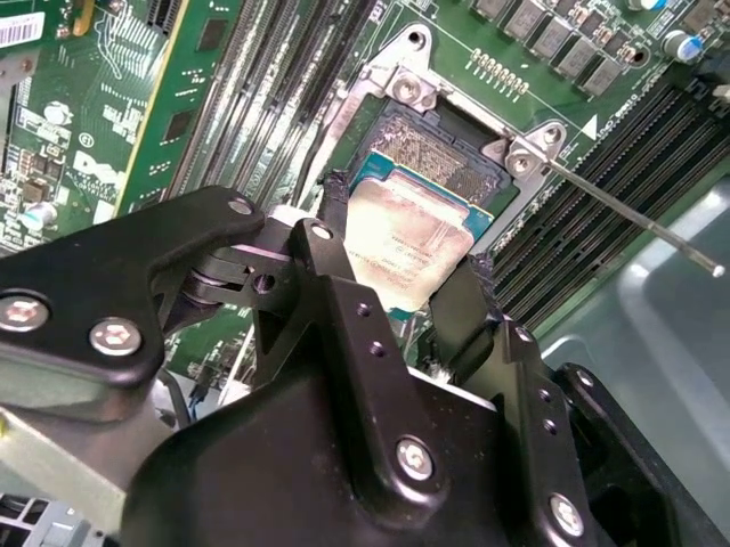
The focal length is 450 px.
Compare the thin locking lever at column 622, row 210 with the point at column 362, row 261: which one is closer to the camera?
The thin locking lever at column 622, row 210.
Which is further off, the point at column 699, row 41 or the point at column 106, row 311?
The point at column 699, row 41.
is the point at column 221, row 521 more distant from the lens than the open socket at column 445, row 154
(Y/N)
N.
